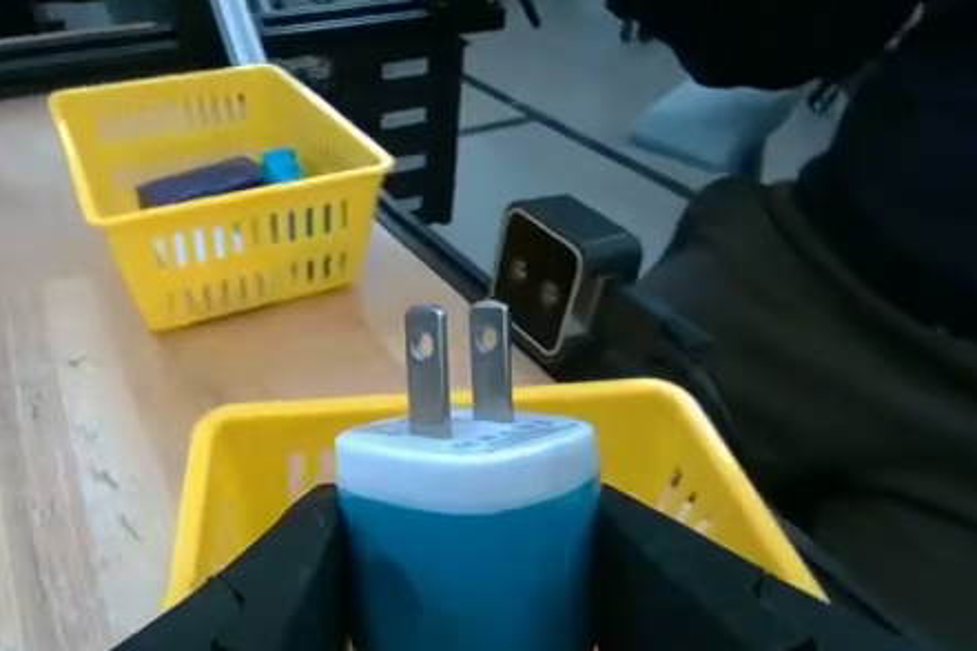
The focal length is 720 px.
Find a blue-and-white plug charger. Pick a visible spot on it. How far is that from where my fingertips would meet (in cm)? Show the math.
Where the fingertips would meet: at (460, 509), depth ≈ 11.0 cm
Blue-and-white plug charger: at (468, 483), depth ≈ 8.1 cm
Ahead = object depth − fingertip depth = 8.1 − 11.0 = -2.9 cm
Right of the fingertips ≈ -0.2 cm
Down from the fingertips ≈ -0.8 cm
Total distance = √(ahead² + right² + down²) = √((-2.9)² + (-0.2)² + (-0.8)²) = 3.0 cm
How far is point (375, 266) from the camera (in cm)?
33.9
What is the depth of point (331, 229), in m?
0.276
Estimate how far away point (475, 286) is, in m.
0.313
